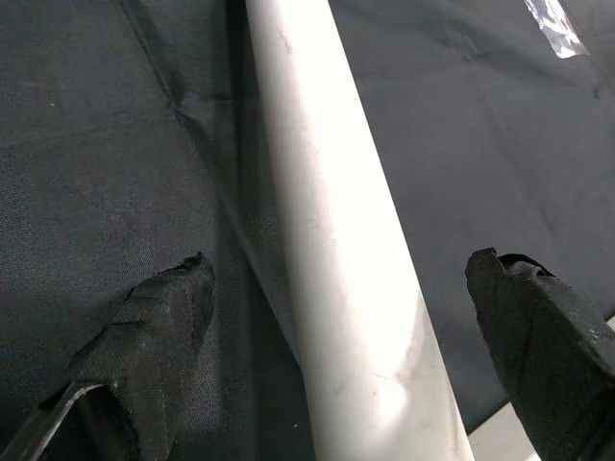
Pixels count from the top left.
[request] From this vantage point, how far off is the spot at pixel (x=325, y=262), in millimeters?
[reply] 103 millimeters.
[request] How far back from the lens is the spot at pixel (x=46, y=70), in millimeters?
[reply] Somewhere near 128 millimeters.
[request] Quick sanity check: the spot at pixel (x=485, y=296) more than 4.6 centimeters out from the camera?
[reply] Yes.
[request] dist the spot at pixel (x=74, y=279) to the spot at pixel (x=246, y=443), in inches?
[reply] It's about 2.8 inches.
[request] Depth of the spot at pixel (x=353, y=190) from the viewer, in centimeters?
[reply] I'd estimate 11.5 centimeters.
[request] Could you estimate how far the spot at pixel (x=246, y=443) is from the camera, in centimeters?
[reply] About 11.8 centimeters.
